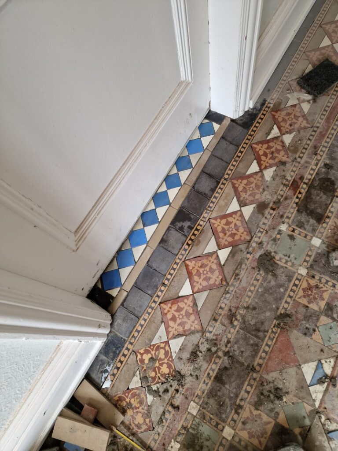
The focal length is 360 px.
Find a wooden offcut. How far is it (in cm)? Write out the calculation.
Position in the image: (99, 404)
Endpoints: (78, 386), (118, 424)
Size in pixels = sqrt((118 - 78)^2 + (424 - 386)^2) = 55 px
Real size: about 15.0 cm
Distance = focal length * real size / size in pixels = 360 * 15.0 / 55 = 98.2 cm
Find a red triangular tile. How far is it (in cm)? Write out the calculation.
Position in the image: (281, 355)
Endpoints: (274, 371), (288, 336)
Size in pixels = sqrt((288 - 274)^2 + (371 - 336)^2) = 38 px
Real size: about 10.0 cm
Distance = focal length * real size / size in pixels = 360 * 10.0 / 38 = 94.7 cm
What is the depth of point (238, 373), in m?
0.957
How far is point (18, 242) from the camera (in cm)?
66.4
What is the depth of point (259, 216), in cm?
106.8
